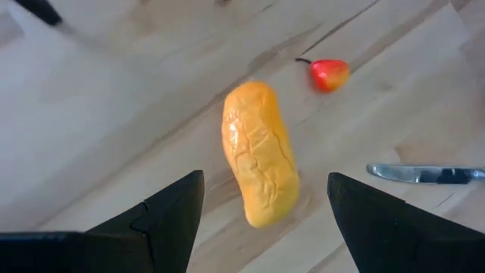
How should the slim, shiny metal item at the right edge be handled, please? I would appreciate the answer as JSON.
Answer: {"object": "slim shiny metal item at the right edge", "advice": "Grip it gently across its narrow sides and keep clear of its tip, as it may be sharp."}
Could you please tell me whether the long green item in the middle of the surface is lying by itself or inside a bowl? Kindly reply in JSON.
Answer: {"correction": "The long item in the middle is yellow-orange, not green.", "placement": "It is lying by itself on the surface, not inside a bowl."}
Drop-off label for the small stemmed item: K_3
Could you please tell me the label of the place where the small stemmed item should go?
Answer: The small stemmed item should go to K_3.
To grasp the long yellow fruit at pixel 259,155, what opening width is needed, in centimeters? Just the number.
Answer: 5.1
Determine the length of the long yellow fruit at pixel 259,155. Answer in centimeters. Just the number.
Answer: 11.2
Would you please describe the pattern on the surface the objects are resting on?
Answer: Pale, wood-like planks
